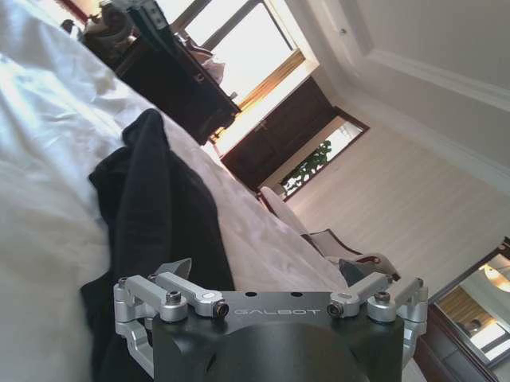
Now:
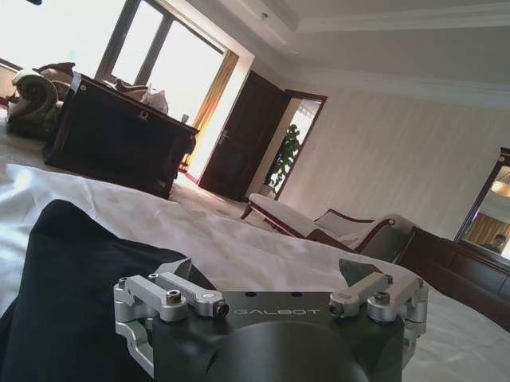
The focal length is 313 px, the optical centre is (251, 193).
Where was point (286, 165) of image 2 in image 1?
[307, 174]
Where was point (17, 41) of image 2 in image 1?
out of view
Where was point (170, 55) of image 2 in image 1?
[243, 33]
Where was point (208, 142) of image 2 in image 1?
[245, 125]
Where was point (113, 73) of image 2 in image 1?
[186, 30]
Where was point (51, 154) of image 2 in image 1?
hidden
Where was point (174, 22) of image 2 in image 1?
[260, 4]
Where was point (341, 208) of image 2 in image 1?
[339, 232]
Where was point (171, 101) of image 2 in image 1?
[228, 75]
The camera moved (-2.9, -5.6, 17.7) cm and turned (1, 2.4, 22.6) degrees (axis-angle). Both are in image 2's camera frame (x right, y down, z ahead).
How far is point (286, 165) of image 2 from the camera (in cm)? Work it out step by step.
In image 1: (307, 174)
Lens distortion: small
Without the rotation = (307, 174) rotated by (-1, -2.4, -22.6) degrees = (283, 162)
Parallax in x = 283 − 286 = -3 px, too small to triangulate
Depth ≈ 536.3 cm
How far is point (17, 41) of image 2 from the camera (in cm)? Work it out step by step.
In image 1: out of view, so can't triangulate
Depth ≈ 347.5 cm
